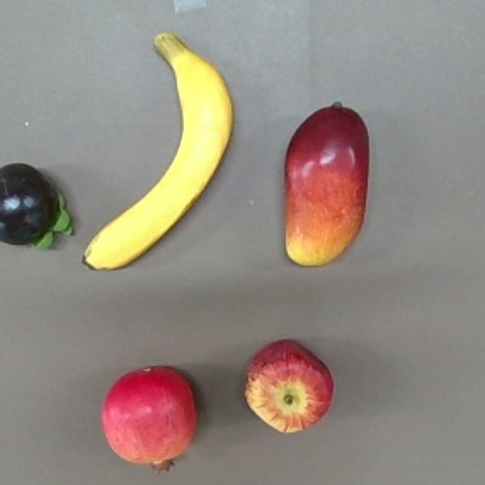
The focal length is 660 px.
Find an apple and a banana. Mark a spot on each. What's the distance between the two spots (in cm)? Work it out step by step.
Apple: at (290, 383), depth ≈ 50.9 cm
Banana: at (150, 218), depth ≈ 50.7 cm
Offset across the image ≈ 16.6 cm
Depth offset = 50.9 - 50.7 = 0.2 cm
Total distance = √(offset across the image² + depth offset²) = √(16.6² + 0.2²) = 16.6 cm
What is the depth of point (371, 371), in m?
0.571
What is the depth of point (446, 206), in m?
0.535
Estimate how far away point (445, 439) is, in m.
0.585
